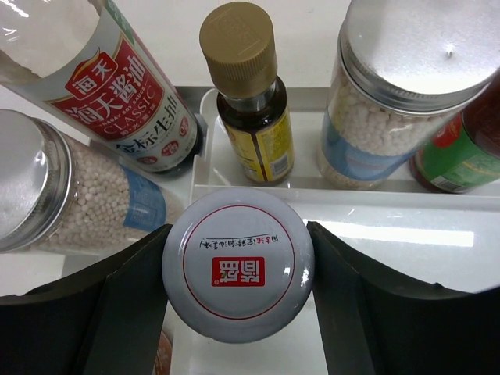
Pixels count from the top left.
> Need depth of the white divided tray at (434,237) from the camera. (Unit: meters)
0.228
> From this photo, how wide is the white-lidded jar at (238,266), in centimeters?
5.5
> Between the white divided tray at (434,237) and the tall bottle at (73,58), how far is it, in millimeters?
251
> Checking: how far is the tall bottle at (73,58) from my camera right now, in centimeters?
12.3
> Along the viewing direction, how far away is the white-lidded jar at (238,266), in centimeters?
10.8
